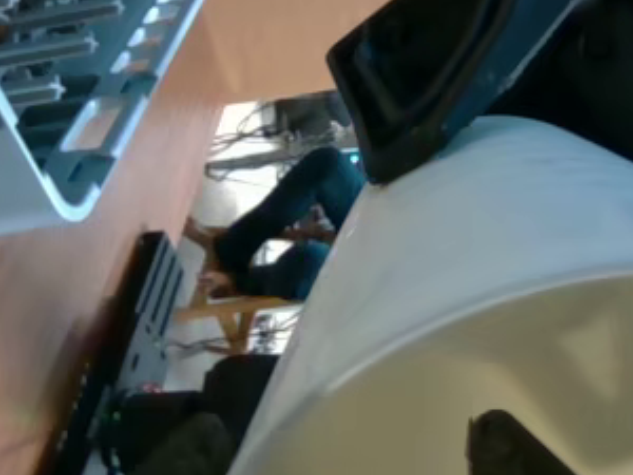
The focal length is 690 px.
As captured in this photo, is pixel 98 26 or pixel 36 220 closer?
pixel 36 220

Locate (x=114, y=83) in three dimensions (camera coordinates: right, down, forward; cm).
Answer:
(-13.7, -10.6, 46.8)

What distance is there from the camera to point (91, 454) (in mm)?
493

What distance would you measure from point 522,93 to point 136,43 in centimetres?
40.5

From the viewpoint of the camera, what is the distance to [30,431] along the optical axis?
467 mm

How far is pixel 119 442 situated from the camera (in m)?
0.508

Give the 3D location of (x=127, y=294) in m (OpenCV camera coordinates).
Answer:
(-0.164, 0.049, 0.608)

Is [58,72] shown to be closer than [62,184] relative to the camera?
No

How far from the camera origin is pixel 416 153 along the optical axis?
0.135 metres

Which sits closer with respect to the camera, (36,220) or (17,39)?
(36,220)

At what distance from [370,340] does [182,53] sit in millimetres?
774

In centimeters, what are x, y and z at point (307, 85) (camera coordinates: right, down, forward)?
(-1.2, -20.9, 93.3)

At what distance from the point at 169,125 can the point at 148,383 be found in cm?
29.0

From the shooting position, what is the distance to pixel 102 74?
478mm

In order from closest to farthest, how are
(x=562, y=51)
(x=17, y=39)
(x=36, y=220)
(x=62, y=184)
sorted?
(x=562, y=51) → (x=36, y=220) → (x=62, y=184) → (x=17, y=39)

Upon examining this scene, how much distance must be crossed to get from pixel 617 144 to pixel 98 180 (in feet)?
0.981

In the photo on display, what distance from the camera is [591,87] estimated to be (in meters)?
0.157

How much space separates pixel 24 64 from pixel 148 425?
26.6cm

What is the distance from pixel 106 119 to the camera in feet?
1.462

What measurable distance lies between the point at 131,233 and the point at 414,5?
52.4cm

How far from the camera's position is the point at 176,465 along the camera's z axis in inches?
3.20

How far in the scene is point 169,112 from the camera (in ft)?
2.449

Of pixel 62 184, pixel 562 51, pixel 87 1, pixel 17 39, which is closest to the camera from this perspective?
pixel 562 51
